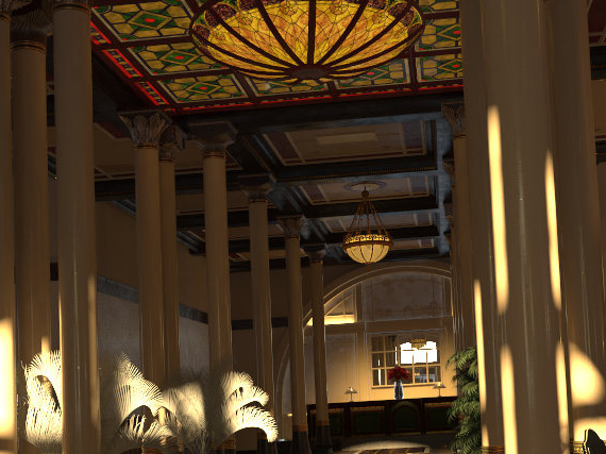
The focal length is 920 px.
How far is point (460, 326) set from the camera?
677 inches

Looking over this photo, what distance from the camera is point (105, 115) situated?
14.4 meters

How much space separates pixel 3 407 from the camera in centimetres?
885

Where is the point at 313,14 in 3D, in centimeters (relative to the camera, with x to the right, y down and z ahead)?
(11, -241, 1097)

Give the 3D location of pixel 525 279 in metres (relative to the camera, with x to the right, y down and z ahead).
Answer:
(1.20, 0.28, 4.89)

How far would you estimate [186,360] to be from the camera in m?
25.8

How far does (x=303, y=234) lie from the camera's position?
2478 centimetres

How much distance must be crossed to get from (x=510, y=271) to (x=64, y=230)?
5.31 metres

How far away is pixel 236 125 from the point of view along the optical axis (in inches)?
604

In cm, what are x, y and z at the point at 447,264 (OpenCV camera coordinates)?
(475, 122, 2998)

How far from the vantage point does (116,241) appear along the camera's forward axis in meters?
21.1

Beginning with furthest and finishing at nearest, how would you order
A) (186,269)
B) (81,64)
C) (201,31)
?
1. (186,269)
2. (201,31)
3. (81,64)

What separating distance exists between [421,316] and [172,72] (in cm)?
1810

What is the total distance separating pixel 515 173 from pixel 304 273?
85.4 feet

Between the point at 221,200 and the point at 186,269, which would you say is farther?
the point at 186,269

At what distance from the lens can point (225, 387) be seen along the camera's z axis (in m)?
13.8

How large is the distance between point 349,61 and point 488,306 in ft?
15.6

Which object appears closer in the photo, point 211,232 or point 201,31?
point 201,31

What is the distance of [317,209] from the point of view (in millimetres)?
22665

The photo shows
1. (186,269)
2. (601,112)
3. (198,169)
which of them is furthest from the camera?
(186,269)

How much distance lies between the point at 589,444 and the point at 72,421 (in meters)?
4.78

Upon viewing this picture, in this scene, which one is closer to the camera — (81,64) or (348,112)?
(81,64)

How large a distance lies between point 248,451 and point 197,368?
401 cm
